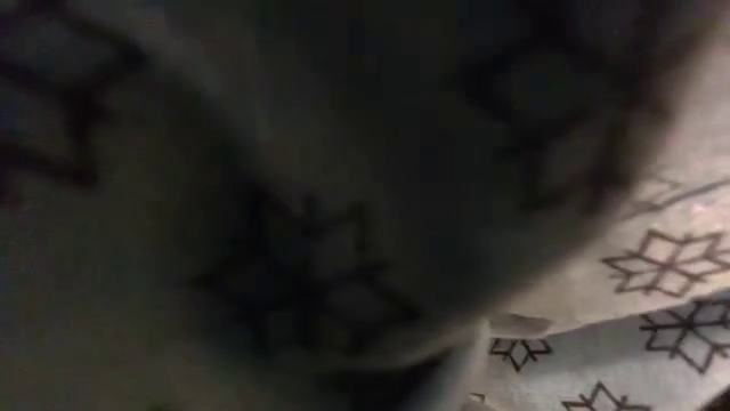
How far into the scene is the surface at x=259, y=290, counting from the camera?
69 mm.
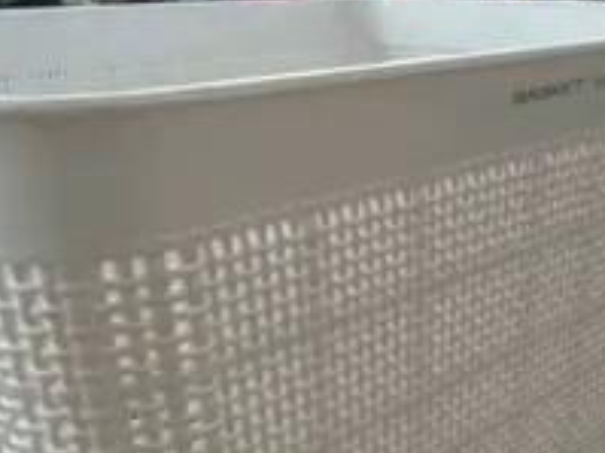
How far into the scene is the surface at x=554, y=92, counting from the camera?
230 mm.
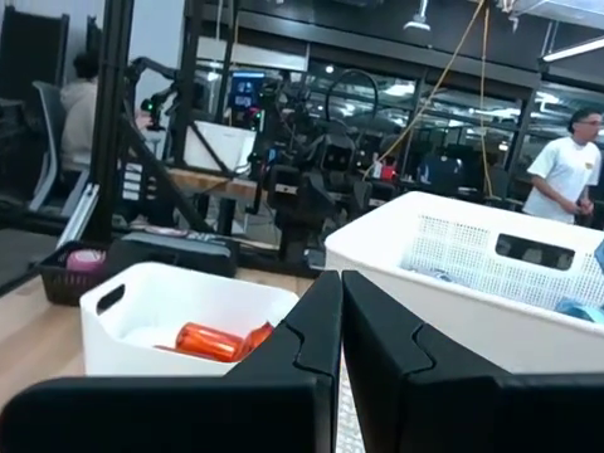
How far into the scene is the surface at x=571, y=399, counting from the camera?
35 mm.
